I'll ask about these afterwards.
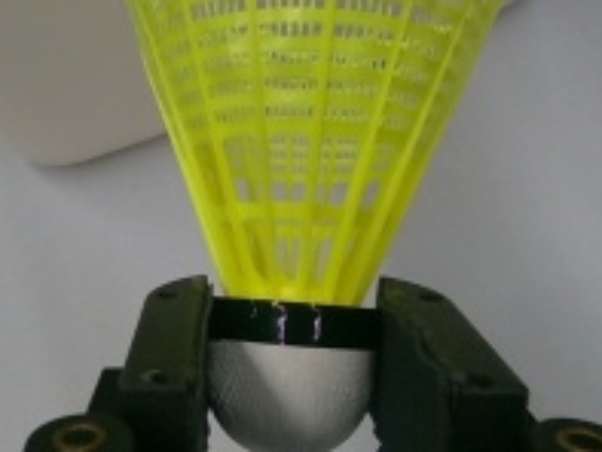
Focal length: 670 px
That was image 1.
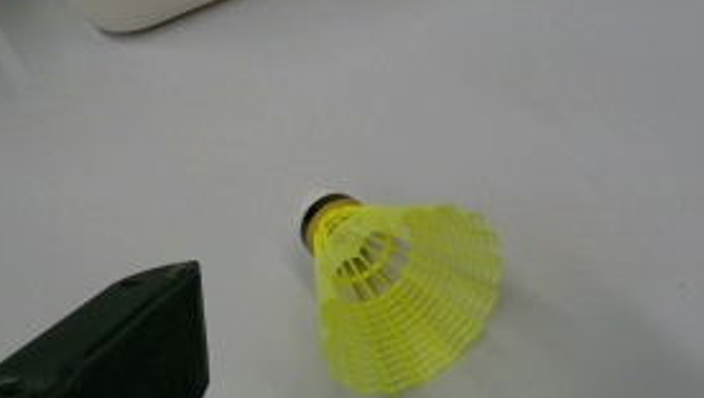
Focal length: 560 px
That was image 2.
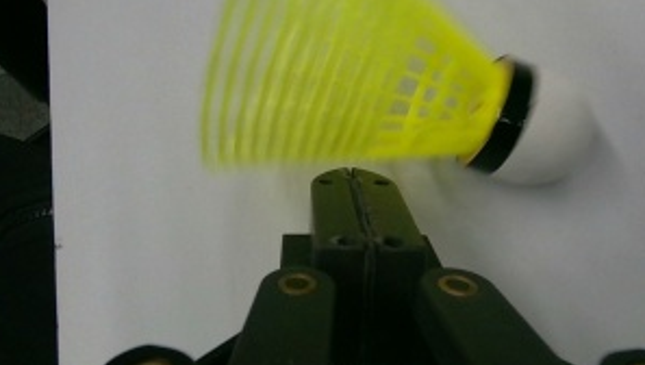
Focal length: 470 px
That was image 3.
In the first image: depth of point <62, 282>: 0.245m
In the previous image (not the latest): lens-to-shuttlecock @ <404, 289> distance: 0.200m
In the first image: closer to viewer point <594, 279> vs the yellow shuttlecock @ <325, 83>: The yellow shuttlecock @ <325, 83>
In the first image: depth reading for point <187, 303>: 0.091m
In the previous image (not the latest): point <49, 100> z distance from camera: 0.327m
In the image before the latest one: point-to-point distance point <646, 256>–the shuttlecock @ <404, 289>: 0.091m
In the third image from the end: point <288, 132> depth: 0.091m
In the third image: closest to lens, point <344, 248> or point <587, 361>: Point <344, 248>
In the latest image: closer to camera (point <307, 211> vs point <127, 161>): Point <307, 211>
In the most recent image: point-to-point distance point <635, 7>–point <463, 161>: 0.063m
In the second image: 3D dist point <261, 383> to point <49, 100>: 0.224m
